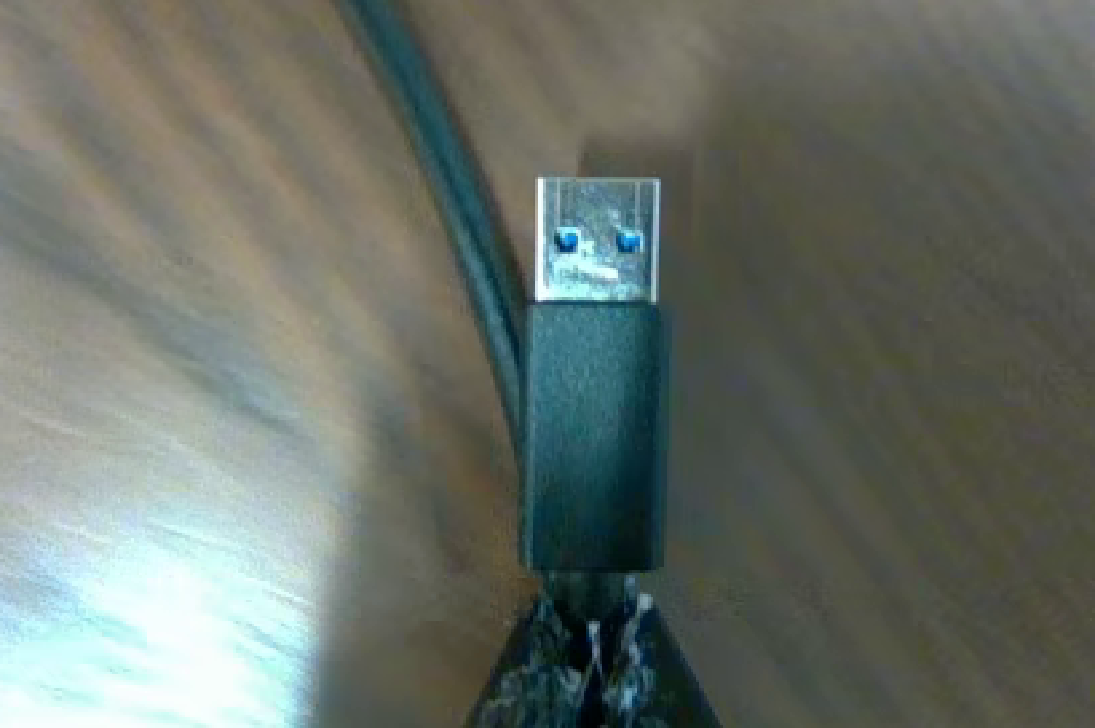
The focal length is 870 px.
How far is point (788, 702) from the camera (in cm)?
10.3
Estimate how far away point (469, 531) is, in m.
0.099
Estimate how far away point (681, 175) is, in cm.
10.5
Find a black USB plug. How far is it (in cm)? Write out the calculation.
Position in the image: (595, 359)
Edge pixels: (595, 180), (595, 571)
Size in pixels = 571 - 180 = 391 px
True size ≈ 4.0 cm
Distance = focal length · true size / size in pixels = 870 · 4.0 / 391 = 8.9 cm
